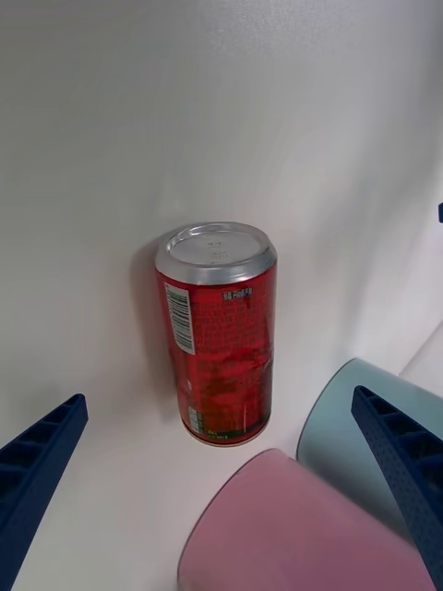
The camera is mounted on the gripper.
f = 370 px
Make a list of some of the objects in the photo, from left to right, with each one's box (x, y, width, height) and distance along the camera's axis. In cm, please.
red soda can: [155, 223, 122, 222]; 13.4 cm
pink cup: [178, 450, 257, 141]; 27.5 cm
light blue cup: [297, 359, 146, 180]; 37.2 cm

